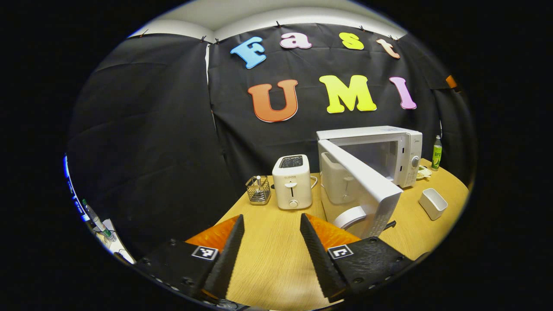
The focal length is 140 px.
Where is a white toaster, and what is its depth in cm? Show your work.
Location: (290, 169)
Opposite edges: (273, 184), (310, 180)
Size in the image = √((310 - 273)² + (184 - 180)²) = 37 px
Real size ≈ 10.9 cm
Depth = focal length · real size / size in the image = 140 · 10.9 / 37 = 41.2 cm
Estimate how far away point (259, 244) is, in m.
0.283
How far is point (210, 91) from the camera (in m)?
0.730
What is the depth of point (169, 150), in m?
0.537
